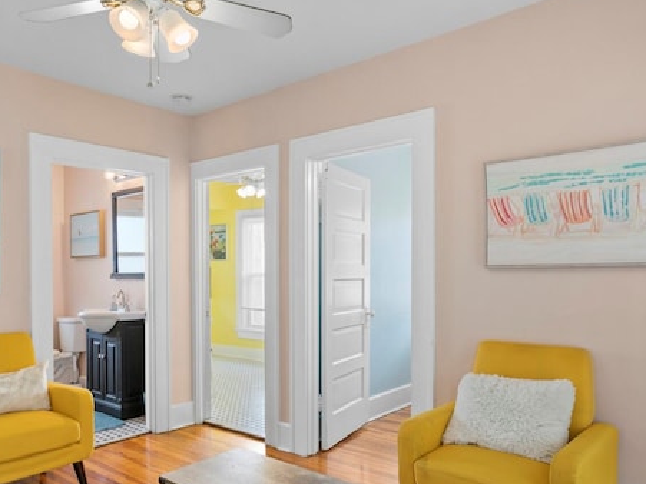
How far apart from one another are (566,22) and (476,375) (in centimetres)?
178

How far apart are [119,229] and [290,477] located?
3841 millimetres

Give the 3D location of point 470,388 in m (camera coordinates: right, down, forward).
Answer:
(0.71, 0.71, 2.58)

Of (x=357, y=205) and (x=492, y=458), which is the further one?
(x=357, y=205)

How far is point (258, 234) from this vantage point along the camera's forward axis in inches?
289

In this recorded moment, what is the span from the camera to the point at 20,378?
3.00 m

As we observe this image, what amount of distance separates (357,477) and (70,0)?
304 cm

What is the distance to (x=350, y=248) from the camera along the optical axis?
4.13 metres

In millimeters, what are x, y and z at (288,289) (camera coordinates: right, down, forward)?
(-247, 344, 3791)

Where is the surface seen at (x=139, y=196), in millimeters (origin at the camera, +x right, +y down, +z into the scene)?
(-1790, -438, 5179)

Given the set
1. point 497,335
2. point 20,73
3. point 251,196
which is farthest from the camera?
point 251,196

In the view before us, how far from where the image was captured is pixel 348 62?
3.47m

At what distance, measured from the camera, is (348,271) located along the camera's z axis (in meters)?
4.08

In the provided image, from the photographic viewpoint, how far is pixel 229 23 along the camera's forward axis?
211 centimetres

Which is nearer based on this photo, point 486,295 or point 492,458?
point 492,458

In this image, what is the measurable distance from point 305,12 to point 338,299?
1.96 m

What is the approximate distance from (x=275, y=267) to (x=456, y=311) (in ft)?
4.64

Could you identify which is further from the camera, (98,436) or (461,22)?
(98,436)

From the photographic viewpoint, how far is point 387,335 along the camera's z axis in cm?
484

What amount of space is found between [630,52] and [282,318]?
8.40 ft

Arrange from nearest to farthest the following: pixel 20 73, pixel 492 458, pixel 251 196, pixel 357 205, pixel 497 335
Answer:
pixel 492 458 → pixel 497 335 → pixel 20 73 → pixel 357 205 → pixel 251 196

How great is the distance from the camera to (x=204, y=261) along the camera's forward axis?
446 cm

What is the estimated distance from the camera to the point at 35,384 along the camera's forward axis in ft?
9.92
